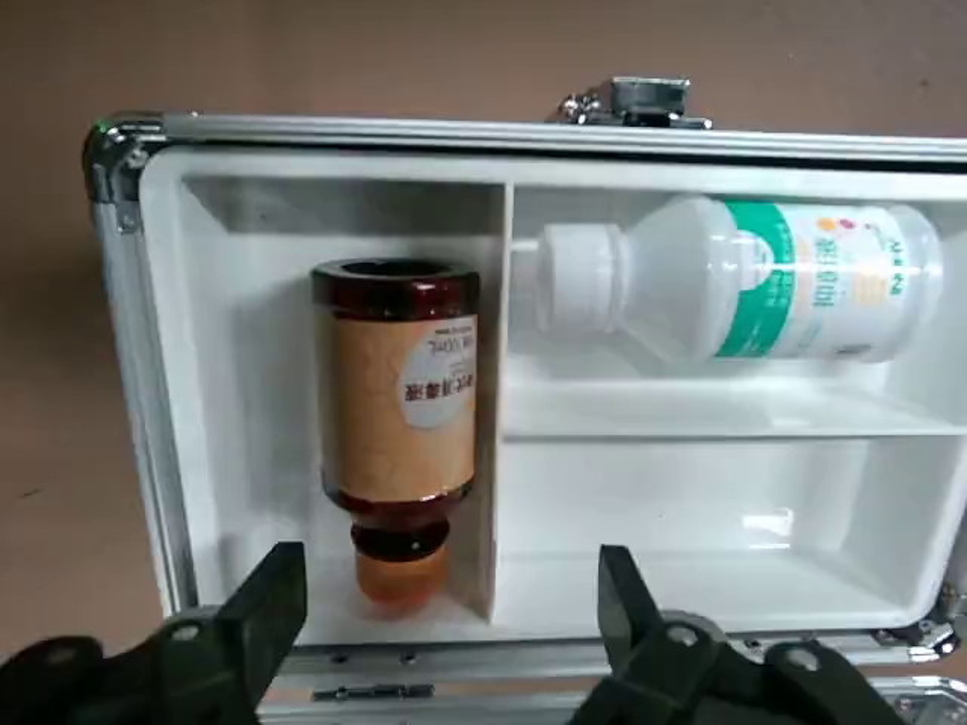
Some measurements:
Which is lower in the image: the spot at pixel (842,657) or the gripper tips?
the spot at pixel (842,657)
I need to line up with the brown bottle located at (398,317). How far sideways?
1.3 centimetres to the left
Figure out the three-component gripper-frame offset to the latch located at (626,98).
4.0 centimetres to the right, 11.4 centimetres up, 0.9 centimetres back
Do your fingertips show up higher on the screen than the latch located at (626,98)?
no
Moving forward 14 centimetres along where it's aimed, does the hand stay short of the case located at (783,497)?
no
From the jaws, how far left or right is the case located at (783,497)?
11.6 centimetres to the right
